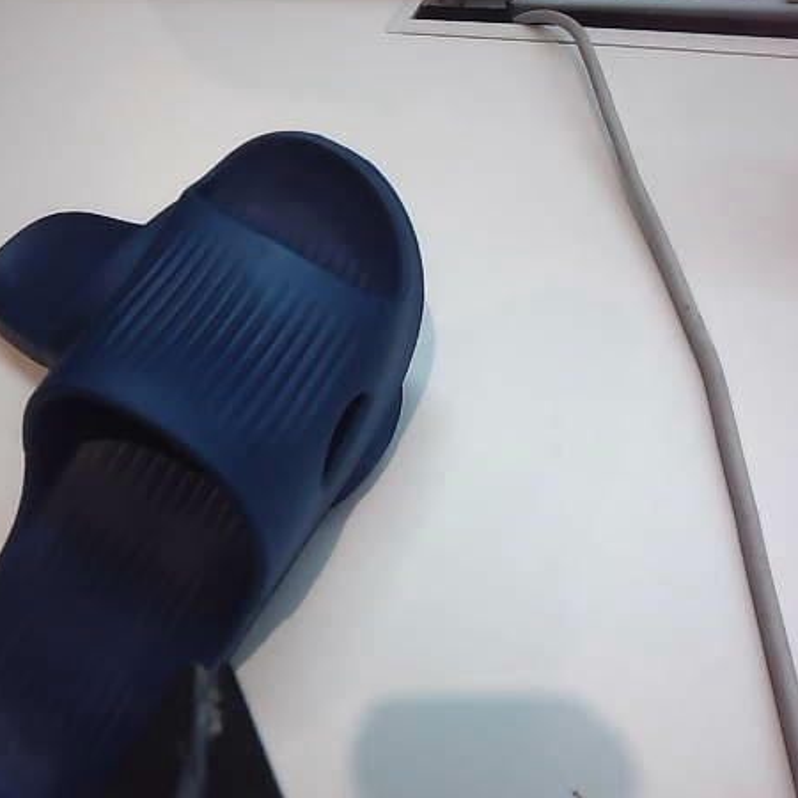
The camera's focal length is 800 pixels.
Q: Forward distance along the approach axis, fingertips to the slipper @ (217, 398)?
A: 155 mm.
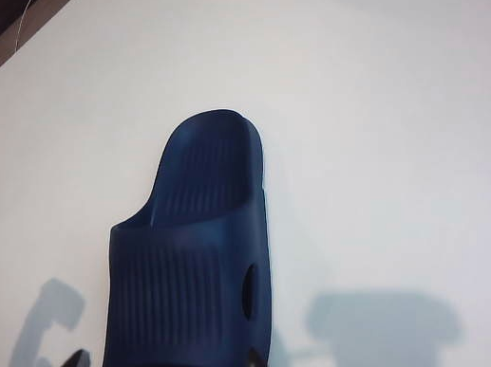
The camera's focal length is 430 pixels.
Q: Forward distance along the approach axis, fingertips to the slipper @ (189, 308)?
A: 125 mm.
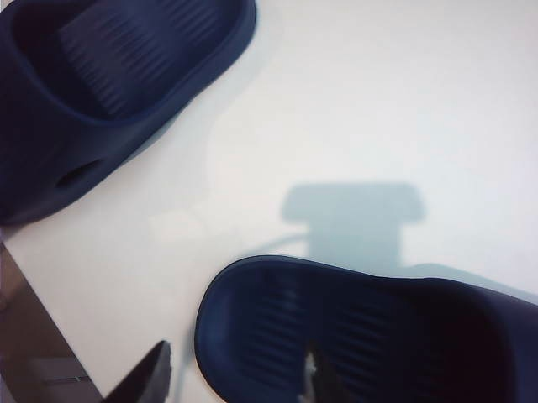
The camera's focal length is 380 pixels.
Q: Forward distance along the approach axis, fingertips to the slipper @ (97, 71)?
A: 209 mm.
